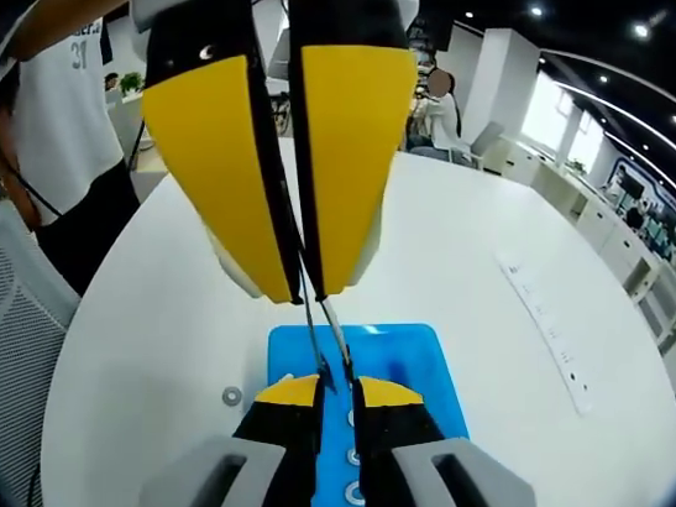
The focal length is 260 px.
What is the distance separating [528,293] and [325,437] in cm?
34.8

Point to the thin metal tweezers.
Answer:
[333,323]

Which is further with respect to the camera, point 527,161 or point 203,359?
point 527,161

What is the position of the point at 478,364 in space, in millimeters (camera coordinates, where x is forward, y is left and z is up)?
(223, -144, -113)

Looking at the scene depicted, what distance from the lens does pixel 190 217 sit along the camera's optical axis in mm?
328

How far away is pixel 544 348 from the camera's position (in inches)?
9.56

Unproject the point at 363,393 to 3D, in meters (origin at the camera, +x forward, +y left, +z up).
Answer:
(0.086, -0.009, -0.051)

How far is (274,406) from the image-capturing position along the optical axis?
0.076 meters

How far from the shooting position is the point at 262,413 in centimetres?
7.1

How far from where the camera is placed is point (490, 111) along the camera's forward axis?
3057mm

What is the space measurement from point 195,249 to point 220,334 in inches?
4.98

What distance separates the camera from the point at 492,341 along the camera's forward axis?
0.805 feet

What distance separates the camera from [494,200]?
58.3 centimetres

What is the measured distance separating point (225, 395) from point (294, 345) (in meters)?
0.072

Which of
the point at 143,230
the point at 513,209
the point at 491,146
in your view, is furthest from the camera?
the point at 491,146

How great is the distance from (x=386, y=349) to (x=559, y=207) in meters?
3.163

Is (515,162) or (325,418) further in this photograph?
(515,162)

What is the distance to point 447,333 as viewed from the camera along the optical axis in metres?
0.249

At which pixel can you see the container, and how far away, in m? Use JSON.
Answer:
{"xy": [412, 366], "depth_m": 0.194}
